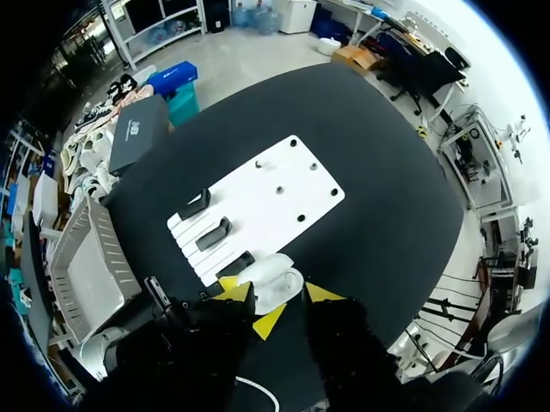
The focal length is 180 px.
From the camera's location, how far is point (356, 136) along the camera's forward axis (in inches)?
14.15

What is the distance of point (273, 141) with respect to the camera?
1.108ft

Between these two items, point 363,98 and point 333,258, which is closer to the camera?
point 333,258

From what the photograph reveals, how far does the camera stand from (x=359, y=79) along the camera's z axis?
1.356ft

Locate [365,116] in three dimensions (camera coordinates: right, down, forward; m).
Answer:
(0.223, -0.256, 0.377)

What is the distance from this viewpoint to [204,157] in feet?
1.05

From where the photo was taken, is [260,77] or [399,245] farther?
[260,77]

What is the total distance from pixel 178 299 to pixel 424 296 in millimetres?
557

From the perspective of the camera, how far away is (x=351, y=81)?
0.40 meters

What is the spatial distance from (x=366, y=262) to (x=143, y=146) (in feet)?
2.34

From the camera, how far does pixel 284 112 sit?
354 mm

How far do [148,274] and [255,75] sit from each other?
5.804 ft

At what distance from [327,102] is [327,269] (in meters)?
0.38

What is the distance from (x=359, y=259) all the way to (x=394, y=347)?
1504 millimetres

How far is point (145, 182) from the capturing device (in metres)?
0.30

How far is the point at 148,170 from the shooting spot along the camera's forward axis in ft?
1.01

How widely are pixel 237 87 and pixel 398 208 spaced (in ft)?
5.13

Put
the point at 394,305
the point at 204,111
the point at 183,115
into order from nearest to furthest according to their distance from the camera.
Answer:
the point at 394,305 → the point at 204,111 → the point at 183,115

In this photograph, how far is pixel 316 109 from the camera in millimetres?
364

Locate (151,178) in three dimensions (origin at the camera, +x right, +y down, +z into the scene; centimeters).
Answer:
(-26.4, -7.7, 30.5)

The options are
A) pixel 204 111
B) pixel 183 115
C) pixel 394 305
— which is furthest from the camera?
pixel 183 115

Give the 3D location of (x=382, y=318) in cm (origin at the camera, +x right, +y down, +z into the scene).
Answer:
(22.3, 22.2, 29.6)
